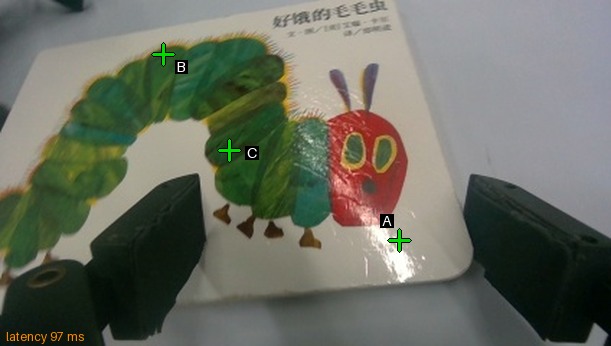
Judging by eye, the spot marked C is 108 millimeters from the camera.
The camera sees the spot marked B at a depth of 148 millimeters.
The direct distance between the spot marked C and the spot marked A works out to 63 millimeters.
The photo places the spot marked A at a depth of 98 millimeters.
